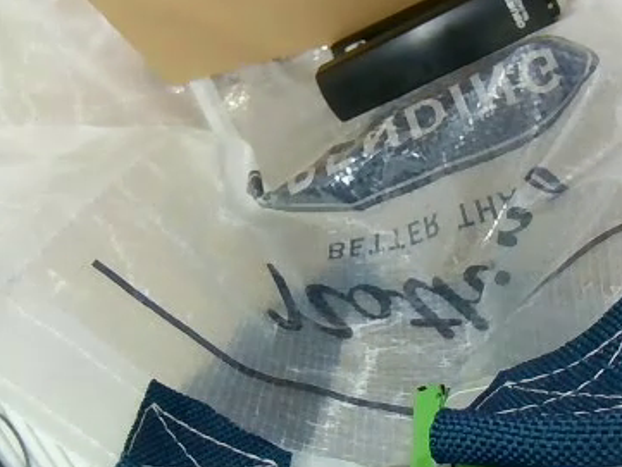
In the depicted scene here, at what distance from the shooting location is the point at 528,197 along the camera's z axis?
176 millimetres

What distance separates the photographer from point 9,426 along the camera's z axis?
0.710 meters

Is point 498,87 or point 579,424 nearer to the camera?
point 579,424

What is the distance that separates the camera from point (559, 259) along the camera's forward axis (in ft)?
0.509

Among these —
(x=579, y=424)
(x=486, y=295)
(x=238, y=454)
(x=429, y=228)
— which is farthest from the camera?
(x=429, y=228)

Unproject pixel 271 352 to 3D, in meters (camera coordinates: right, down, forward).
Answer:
(-0.012, 0.034, 0.176)

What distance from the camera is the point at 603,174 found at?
0.162 meters

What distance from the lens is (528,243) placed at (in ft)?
0.549

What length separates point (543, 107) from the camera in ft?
0.616

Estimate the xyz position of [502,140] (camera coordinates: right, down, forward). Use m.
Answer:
(0.060, -0.030, 0.191)

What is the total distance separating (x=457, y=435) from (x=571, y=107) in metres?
0.120

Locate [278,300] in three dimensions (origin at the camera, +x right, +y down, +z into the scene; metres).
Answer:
(-0.010, 0.021, 0.194)

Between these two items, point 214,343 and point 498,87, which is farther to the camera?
point 498,87

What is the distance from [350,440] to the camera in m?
0.152

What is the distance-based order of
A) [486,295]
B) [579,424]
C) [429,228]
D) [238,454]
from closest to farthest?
1. [579,424]
2. [238,454]
3. [486,295]
4. [429,228]

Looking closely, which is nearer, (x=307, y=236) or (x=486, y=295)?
(x=486, y=295)

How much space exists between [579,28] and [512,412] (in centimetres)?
15.1

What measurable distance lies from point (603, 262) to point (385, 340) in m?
0.067

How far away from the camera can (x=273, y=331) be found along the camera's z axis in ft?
0.600

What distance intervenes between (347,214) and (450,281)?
49 millimetres

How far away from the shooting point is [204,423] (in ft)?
0.499

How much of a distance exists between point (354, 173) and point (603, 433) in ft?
0.431

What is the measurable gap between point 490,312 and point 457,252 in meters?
0.026
